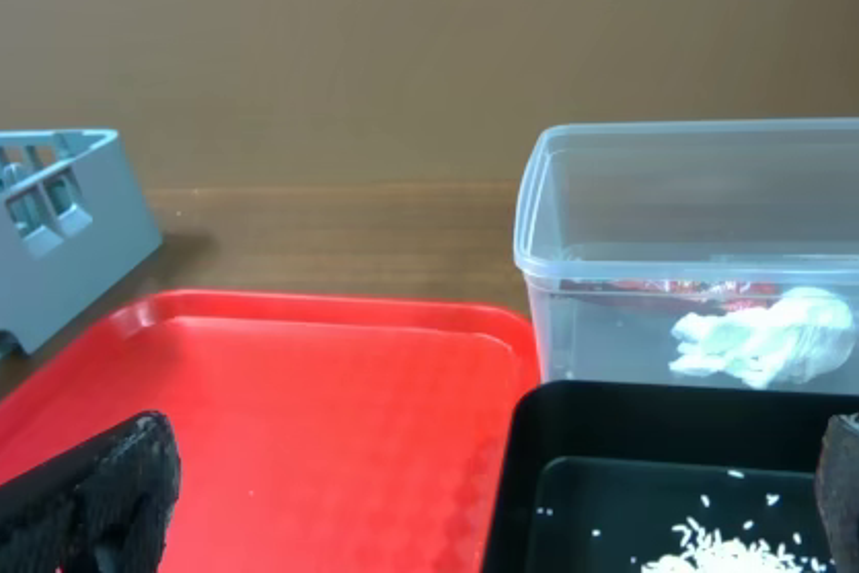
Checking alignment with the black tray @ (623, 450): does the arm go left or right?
Right

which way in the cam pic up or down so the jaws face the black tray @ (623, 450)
Down

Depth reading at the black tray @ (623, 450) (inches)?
12.6 in

